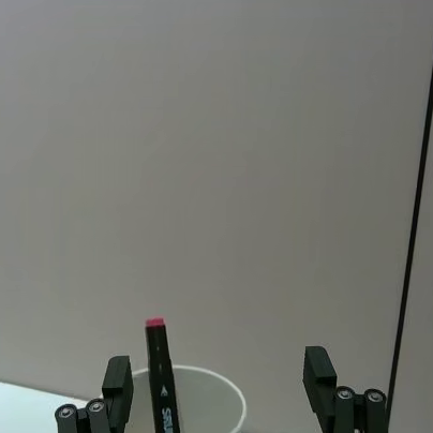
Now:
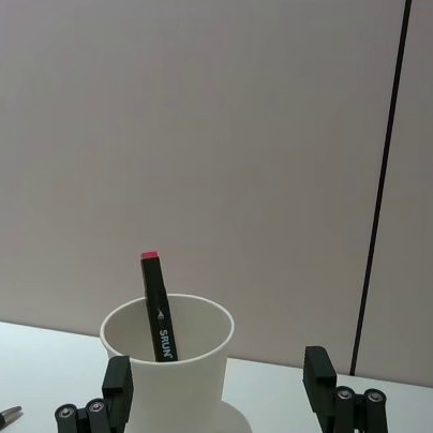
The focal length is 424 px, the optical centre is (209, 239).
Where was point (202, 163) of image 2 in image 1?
[215, 223]
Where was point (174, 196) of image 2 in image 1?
[185, 256]
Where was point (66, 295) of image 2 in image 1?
[68, 357]
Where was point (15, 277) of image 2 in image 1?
[16, 335]
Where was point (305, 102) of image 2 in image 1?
[326, 162]
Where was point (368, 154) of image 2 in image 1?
[394, 218]
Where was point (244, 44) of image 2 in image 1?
[262, 103]
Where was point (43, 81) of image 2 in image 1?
[56, 137]
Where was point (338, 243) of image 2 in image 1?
[362, 313]
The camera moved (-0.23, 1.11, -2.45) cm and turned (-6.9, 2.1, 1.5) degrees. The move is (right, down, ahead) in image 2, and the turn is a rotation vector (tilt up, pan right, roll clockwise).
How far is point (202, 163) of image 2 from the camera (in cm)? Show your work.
Match in image 1: (215, 223)
Lens distortion: small
Without the rotation = (215, 223) rotated by (6.9, -2.1, -1.5) degrees = (198, 171)
Parallax in y = 171 - 163 = 8 px, too small to triangulate
Estimated depth ≈ 38.1 cm
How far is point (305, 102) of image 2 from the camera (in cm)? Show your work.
Match in image 1: (326, 162)
Lens distortion: small
Without the rotation = (326, 162) rotated by (6.9, -2.1, -1.5) degrees = (310, 106)
Parallax in x = 310 - 305 = 5 px, too small to triangulate
Estimated depth ≈ 34.0 cm
